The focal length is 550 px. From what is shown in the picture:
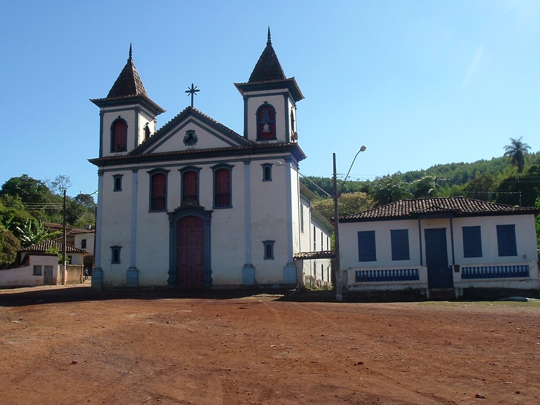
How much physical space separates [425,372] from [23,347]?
7561mm

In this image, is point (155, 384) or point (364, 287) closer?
point (155, 384)

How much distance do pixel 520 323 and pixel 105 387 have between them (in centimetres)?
994

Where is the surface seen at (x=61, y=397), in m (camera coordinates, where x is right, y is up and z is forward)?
(-2.80, -2.62, 7.45)

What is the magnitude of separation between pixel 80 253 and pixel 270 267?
2522 cm

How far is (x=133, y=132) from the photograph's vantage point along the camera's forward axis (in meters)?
33.7

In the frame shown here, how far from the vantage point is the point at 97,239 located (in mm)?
32625

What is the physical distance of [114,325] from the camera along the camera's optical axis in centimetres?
1398

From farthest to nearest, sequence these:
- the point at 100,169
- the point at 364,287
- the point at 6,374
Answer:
the point at 100,169 > the point at 364,287 > the point at 6,374

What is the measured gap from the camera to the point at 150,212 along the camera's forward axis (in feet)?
105

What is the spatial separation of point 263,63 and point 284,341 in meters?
24.0

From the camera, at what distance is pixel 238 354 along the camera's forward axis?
1014cm

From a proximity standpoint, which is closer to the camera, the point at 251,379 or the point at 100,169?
the point at 251,379

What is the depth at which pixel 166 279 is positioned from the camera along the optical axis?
3122cm

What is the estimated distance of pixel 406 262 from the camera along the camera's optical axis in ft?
83.1

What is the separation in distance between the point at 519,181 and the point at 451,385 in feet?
194

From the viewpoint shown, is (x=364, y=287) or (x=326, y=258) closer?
(x=364, y=287)

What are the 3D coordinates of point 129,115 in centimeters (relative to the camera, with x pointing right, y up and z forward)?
(-864, 537, 3406)

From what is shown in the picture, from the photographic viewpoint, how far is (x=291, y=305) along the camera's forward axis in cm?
2020

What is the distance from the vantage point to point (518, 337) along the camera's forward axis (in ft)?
36.7

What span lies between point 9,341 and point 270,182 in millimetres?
20223

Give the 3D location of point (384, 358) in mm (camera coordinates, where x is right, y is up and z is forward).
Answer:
(1972, -2689, 9523)

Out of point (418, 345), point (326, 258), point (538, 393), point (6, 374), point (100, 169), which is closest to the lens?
point (538, 393)
